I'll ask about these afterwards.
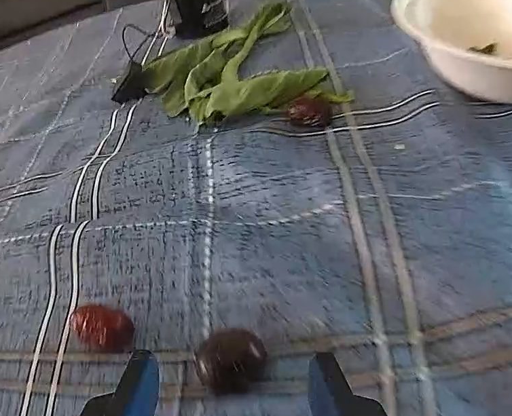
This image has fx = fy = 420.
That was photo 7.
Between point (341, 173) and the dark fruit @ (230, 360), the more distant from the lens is point (341, 173).
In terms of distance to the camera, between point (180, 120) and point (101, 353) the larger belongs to point (180, 120).
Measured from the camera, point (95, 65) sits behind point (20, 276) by 209 mm.
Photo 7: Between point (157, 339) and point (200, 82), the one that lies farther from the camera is point (200, 82).
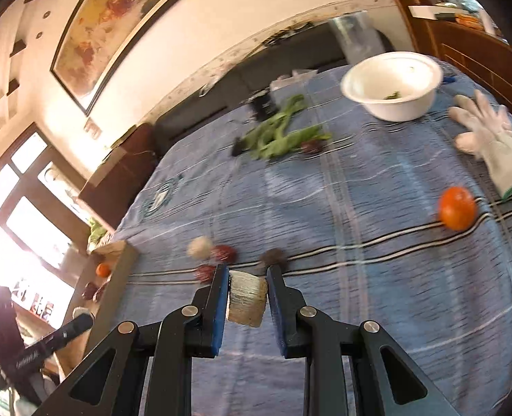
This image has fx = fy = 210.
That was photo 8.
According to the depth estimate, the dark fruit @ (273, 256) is 175 mm from the camera.
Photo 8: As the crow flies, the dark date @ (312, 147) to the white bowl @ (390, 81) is 179 mm.
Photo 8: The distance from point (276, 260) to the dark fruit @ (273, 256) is 4 mm.
